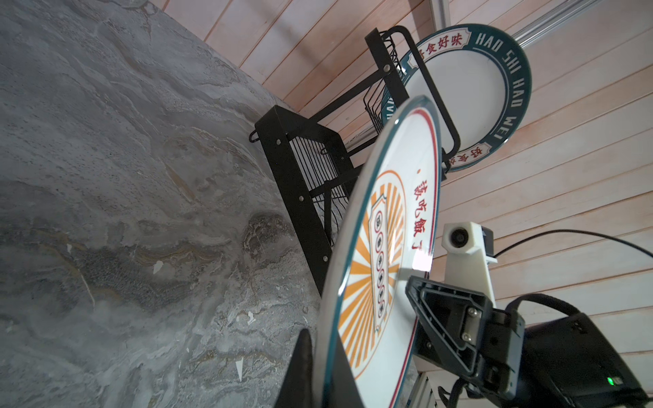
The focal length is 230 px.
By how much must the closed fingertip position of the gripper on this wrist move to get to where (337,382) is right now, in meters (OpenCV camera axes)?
(0.006, -0.005, -0.029)

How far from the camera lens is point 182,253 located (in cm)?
24.3

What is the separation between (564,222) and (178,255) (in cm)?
81.7

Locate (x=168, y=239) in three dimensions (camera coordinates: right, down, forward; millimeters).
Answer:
(-157, 28, 237)

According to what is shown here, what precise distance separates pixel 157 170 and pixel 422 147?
27.0cm

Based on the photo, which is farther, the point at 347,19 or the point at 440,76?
the point at 347,19

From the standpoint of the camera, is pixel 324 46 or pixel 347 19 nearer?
pixel 347 19

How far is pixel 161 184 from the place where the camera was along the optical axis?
252 millimetres

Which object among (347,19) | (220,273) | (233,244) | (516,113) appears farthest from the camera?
(347,19)

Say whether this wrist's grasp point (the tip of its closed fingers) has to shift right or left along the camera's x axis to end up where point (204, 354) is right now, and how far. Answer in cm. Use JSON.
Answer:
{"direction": "left", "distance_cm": 11.3}

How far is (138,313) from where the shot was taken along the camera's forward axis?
0.196 metres

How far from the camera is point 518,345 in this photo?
0.643 ft

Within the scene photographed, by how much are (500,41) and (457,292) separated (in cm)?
33.8

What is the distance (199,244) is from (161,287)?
0.057m

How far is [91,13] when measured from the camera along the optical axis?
0.259 meters

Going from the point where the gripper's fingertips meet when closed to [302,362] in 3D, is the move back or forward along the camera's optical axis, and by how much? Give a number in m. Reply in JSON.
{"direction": "back", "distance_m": 0.021}

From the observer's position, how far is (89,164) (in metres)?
0.207

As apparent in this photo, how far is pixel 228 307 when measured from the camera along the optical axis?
0.862 feet

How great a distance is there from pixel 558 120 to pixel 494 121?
17.18 inches

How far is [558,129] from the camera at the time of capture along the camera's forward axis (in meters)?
0.584

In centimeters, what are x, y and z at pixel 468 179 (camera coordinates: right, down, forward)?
(43.8, -8.7, 67.5)

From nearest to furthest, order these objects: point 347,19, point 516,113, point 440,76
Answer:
1. point 516,113
2. point 440,76
3. point 347,19

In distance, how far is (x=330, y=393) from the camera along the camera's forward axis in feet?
0.210

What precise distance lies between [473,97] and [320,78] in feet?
1.175

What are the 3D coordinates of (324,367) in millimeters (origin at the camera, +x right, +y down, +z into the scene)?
(1, 42, 65)

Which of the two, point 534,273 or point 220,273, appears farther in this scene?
point 534,273

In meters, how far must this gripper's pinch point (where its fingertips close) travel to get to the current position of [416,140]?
0.138
